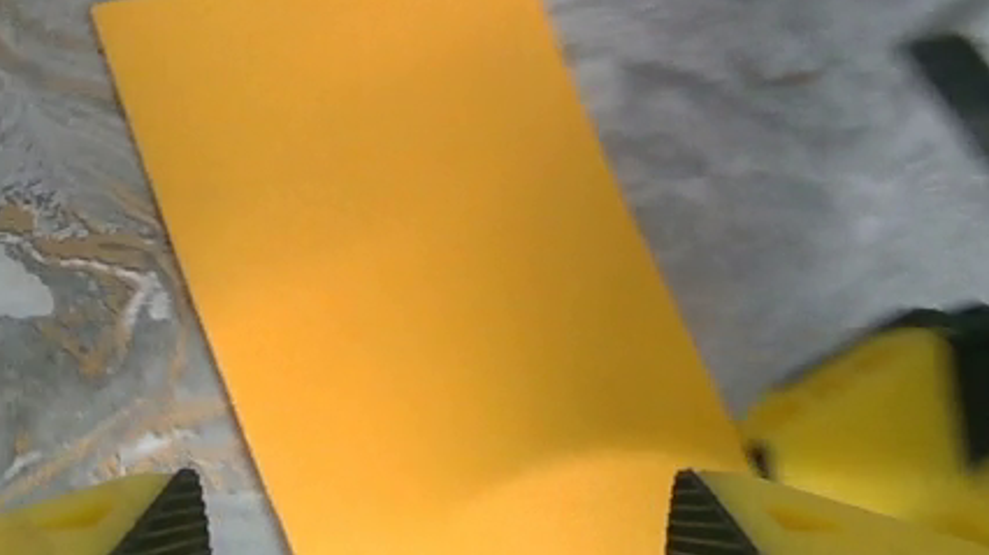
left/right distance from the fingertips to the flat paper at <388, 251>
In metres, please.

Left by 0.009 meters

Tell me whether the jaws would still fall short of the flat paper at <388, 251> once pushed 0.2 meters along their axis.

No

